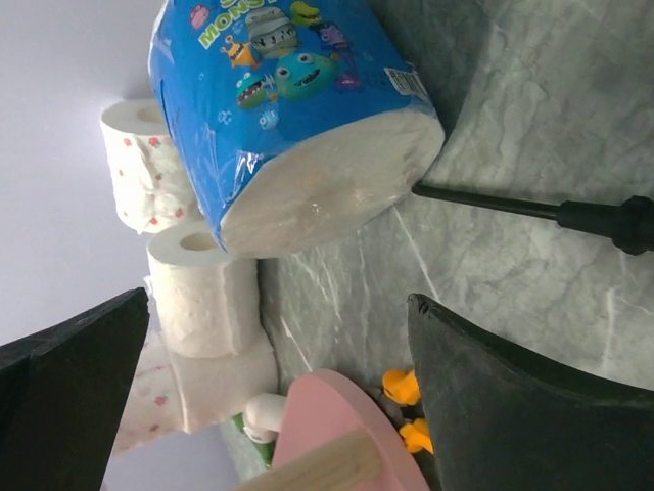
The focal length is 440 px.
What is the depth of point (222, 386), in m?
0.436
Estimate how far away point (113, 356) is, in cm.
12.1
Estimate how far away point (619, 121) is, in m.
0.138
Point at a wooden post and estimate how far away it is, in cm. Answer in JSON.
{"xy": [342, 464], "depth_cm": 25.5}
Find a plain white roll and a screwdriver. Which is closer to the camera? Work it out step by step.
Plain white roll: at (203, 280), depth ≈ 38.7 cm
Screwdriver: at (643, 225), depth ≈ 12.7 cm
Compare the depths: 12.7 < 38.7
Closer to the camera: screwdriver
